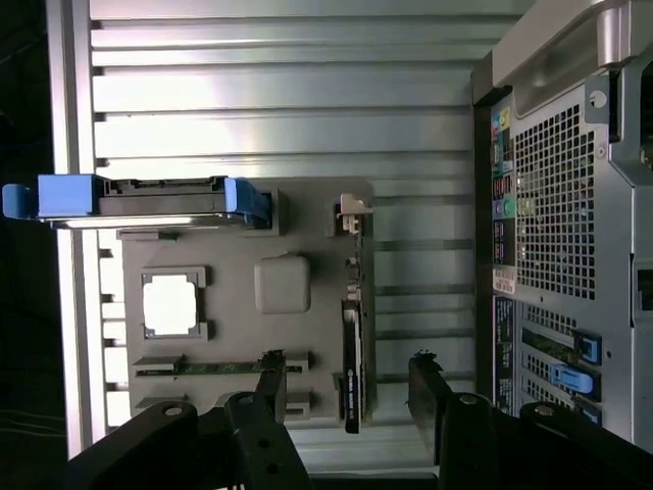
(1) Relative to the camera, is the gpu seen at (351, 333) nearer than the tray seen at (307, 234)? Return a boolean.
Solution: True
(2) What is the distance between the tray seen at (307, 234) and the gpu seen at (351, 333), measured point to point, in centimeters? Round it. Don't use digits.
Solution: Eleven centimetres.
(3) Judging by depth only, is the surface at (604, 66) nearer to the viewer than the surface at (459, 103)? Return a boolean.
Solution: True
(4) Camera distance of the surface at (298, 427), in centimeters? Round it. Don't use digits.
Solution: Thirty-six centimetres.
(5) Looking at this photo, what's the depth of the surface at (181, 70), in centimeters? Round it. Don't use digits.
Solution: Thirty-five centimetres.
(6) For this image, determine the depth of the surface at (56, 334). Answer in centimeters. Round it. Don't use digits.
Solution: One hundred seventeen centimetres.
(7) Find the depth of the surface at (425, 205). Answer in centimeters. Round it. Don't use digits.
Solution: Thirty-five centimetres.
